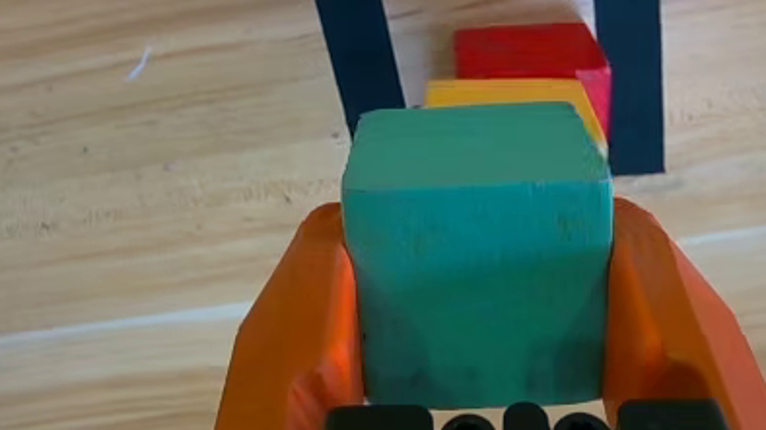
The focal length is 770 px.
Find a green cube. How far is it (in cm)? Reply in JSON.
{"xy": [477, 248], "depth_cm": 11.3}
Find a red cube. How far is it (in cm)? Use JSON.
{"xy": [529, 53], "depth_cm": 21.2}
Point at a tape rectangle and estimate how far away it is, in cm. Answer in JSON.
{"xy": [352, 4], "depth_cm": 23.0}
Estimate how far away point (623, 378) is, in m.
0.112
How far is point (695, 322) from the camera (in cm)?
9.8
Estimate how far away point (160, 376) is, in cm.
30.2
